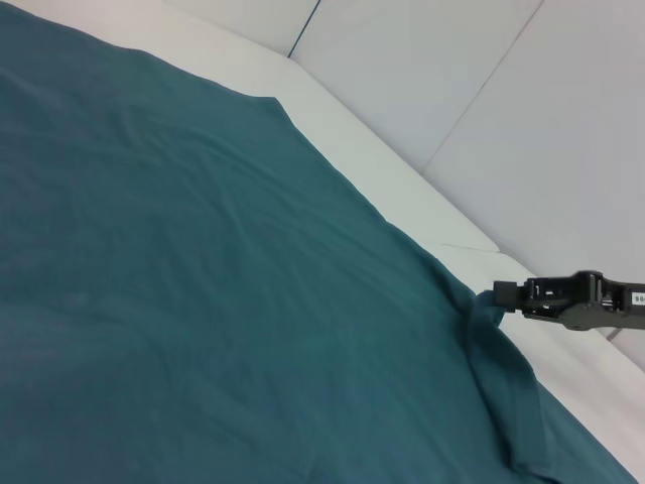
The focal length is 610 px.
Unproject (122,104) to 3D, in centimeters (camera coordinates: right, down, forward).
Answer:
(-17.5, -12.8, 55.8)

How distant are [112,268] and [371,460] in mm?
181

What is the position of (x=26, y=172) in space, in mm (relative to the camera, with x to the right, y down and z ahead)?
(-180, -45, 387)

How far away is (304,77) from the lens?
3.687 feet

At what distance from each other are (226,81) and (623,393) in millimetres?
606

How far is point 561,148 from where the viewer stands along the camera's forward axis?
854mm

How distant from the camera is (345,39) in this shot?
1120 millimetres

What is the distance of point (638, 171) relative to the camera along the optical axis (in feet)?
2.58

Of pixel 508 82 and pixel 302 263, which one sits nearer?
pixel 302 263

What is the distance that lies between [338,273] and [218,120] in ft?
0.83

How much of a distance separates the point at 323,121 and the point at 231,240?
1.699 ft

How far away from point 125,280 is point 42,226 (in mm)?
56

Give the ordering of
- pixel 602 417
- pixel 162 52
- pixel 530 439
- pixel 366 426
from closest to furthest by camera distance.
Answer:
pixel 366 426 → pixel 530 439 → pixel 602 417 → pixel 162 52

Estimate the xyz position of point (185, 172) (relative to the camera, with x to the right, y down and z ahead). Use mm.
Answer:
(-109, -61, 515)

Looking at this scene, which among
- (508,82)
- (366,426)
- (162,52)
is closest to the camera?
(366,426)

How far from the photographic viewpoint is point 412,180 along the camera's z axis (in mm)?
943

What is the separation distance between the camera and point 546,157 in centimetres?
86.7

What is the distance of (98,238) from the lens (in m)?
0.37

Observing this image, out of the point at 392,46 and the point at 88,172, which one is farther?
the point at 392,46

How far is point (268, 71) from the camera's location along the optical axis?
99.9 cm

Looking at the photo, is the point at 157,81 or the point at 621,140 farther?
the point at 621,140

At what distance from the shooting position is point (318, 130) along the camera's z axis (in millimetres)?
878

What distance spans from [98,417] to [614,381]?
23.45 inches
